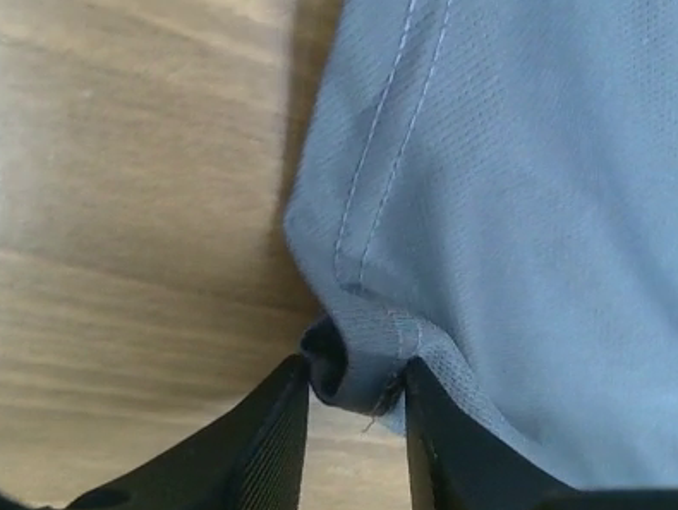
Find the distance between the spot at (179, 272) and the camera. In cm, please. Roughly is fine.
The spot at (179, 272) sits about 14 cm away.
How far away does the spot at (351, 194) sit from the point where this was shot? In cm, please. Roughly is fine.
The depth is 14 cm.
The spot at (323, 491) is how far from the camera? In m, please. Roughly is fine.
Maybe 0.17 m.
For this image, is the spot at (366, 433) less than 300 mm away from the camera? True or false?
true
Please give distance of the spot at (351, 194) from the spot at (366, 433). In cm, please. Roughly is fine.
Estimated: 6 cm.
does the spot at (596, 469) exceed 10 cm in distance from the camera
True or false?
true
